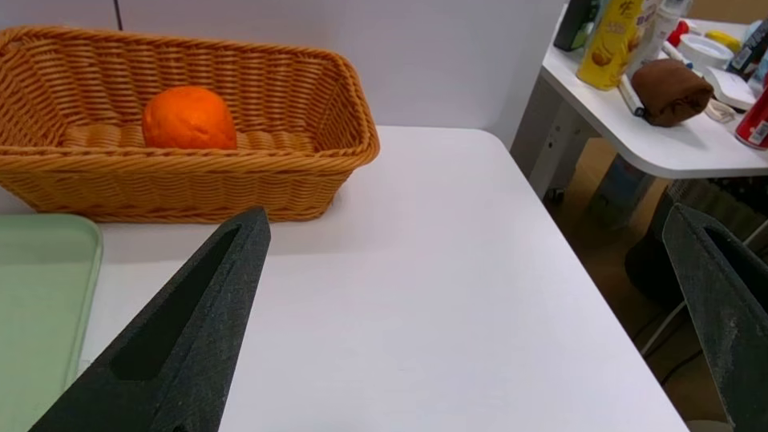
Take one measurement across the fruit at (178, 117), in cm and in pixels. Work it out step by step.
Actual size ≈ 6.7 cm
Edges: (142, 117), (232, 117)
Size in pixels = 232 − 142 = 90 px
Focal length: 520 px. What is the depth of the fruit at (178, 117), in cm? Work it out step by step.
Distance from the camera = focal length × actual size / size in pixels = 520 × 6.7 / 90 = 38.7 cm
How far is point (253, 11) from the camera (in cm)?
48.1
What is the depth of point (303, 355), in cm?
35.6
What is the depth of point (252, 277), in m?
0.108
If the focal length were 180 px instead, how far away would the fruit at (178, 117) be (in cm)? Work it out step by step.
Distance from the camera = focal length × actual size / size in pixels = 180 × 6.7 / 90 = 13.4 cm
